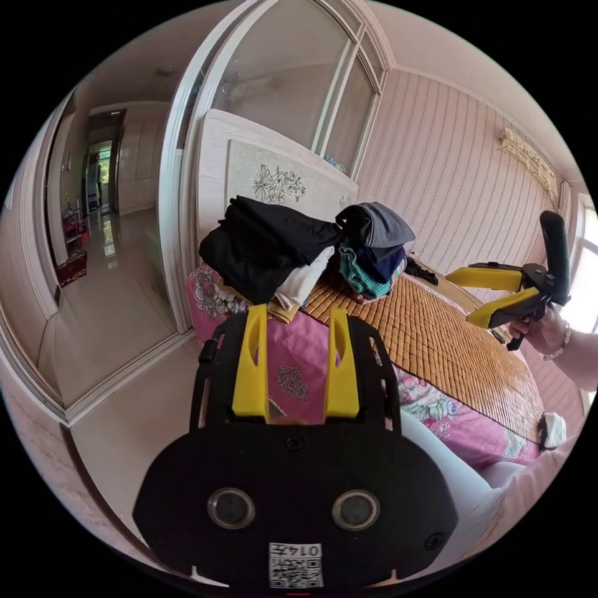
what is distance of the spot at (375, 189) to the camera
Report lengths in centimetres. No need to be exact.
Around 189 centimetres.

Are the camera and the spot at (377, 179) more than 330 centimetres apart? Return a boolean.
False

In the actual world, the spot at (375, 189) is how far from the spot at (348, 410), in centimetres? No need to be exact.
Around 257 centimetres.

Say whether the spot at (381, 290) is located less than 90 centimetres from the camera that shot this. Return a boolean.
True

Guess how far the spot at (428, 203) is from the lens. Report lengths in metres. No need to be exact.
Around 1.63 metres.

